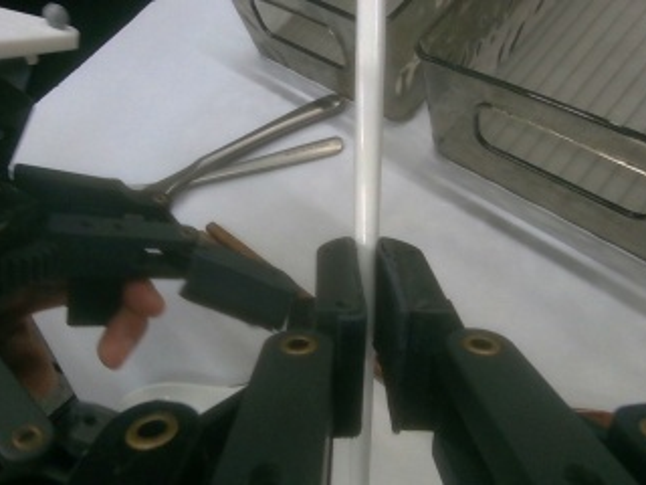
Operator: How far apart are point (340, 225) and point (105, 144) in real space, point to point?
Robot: I get 22 centimetres.
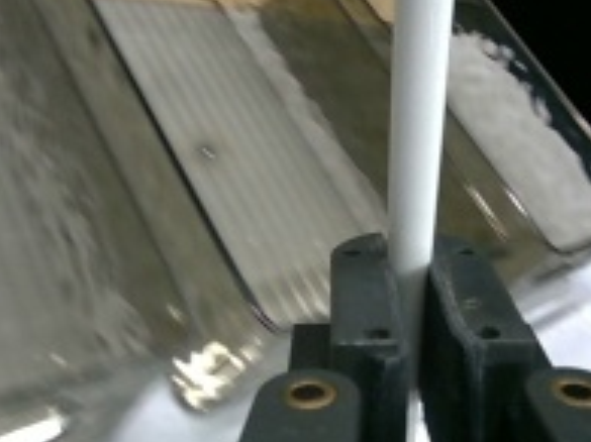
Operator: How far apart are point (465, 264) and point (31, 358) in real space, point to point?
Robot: I get 20 centimetres.
